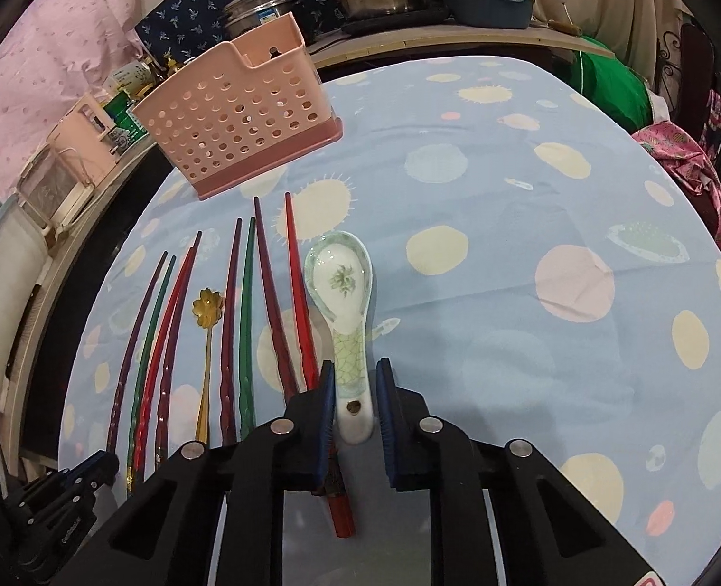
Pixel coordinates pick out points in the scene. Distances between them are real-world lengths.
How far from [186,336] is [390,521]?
180mm

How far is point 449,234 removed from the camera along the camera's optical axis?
0.16m

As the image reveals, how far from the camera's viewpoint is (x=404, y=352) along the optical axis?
0.14 m

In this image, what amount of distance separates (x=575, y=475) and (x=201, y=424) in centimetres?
19.6

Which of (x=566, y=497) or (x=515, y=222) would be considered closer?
(x=566, y=497)

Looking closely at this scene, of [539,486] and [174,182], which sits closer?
[539,486]

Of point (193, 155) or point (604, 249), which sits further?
point (193, 155)

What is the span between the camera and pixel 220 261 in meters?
0.22

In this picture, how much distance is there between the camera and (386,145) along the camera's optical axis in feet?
0.75

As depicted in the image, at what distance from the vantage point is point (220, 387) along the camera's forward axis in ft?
0.50

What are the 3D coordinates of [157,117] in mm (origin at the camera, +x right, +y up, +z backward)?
(-204, 178, -204)

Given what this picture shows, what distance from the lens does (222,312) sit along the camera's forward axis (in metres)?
0.19

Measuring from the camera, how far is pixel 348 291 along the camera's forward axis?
151mm

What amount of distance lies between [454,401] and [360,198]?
0.15m

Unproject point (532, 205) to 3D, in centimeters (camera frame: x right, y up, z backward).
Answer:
(10.5, 5.4, -15.3)

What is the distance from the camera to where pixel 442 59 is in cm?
36.2

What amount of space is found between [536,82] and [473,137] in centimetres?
20.4

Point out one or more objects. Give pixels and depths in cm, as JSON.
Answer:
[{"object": "white ceramic spoon", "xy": [348, 311], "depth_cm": 14.6}]
